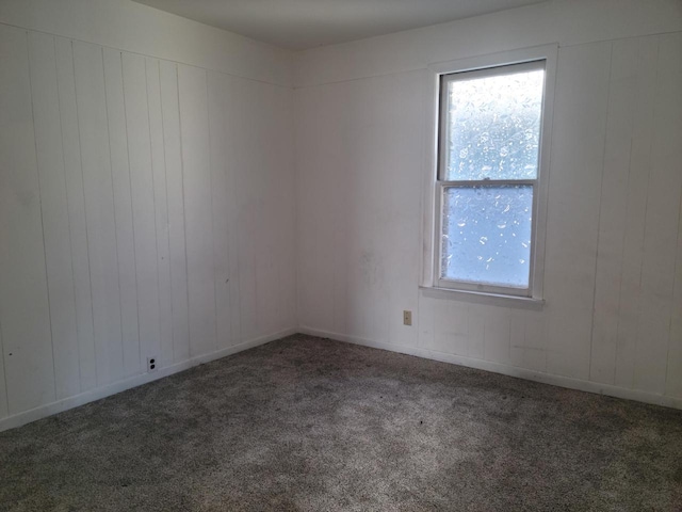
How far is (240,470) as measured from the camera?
2.27 m

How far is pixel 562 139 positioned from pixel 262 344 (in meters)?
2.77

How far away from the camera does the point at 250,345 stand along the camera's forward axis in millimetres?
4062

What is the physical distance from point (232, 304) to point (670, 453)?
2967 mm

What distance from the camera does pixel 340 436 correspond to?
259cm

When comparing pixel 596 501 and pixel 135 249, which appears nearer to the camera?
pixel 596 501

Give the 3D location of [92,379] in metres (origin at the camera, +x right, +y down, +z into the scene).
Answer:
(-1.55, 0.77, 3.03)

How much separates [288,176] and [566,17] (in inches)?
94.6

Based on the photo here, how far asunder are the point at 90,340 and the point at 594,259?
3196 mm

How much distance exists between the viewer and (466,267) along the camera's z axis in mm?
3617

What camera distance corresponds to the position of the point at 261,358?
3.80 meters

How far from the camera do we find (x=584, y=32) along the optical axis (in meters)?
3.00

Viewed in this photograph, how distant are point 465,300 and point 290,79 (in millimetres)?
2413

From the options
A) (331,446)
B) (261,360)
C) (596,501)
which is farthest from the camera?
(261,360)

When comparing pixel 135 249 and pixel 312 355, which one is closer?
pixel 135 249

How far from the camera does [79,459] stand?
2377 millimetres

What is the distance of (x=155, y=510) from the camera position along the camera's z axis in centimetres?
199

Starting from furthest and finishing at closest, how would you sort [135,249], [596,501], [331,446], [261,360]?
1. [261,360]
2. [135,249]
3. [331,446]
4. [596,501]

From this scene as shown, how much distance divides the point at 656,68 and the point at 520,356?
6.44 feet

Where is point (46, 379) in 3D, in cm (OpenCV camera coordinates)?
(-170, 71, 281)

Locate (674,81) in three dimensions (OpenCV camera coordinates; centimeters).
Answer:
(189, -99, 277)

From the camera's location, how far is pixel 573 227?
10.3 feet

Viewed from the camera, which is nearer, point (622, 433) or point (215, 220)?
point (622, 433)
